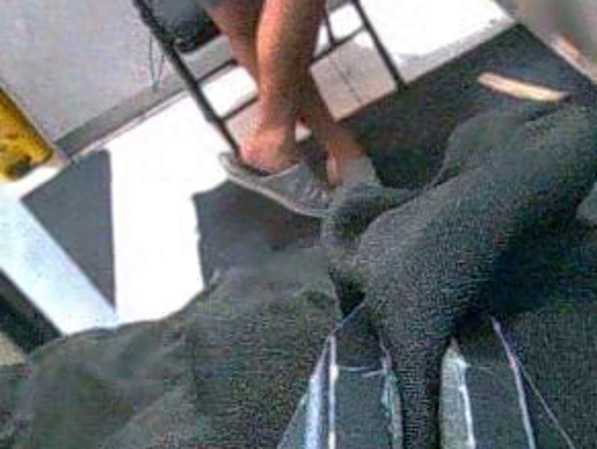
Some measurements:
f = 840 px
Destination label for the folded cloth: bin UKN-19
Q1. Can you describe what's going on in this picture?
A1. A dark, textured cloth is bunched up in the foreground, with the gripper's fingers reaching toward it from the bottom edge. Behind it, a person's bare lower legs and a grey shoe are visible next to a chair with a thin dark frame. Bright light and sharp shadows fall across the pale floor.

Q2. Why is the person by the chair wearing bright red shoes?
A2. The shoe in view is grey, not bright red.

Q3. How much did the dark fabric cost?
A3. I can't tell what the fabric cost from a photo.

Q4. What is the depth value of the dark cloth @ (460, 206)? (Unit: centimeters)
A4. Seen from the camera, the dark cloth @ (460, 206) lies at a depth of 11.4 cm.

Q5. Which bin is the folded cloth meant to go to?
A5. Bin UKN-19

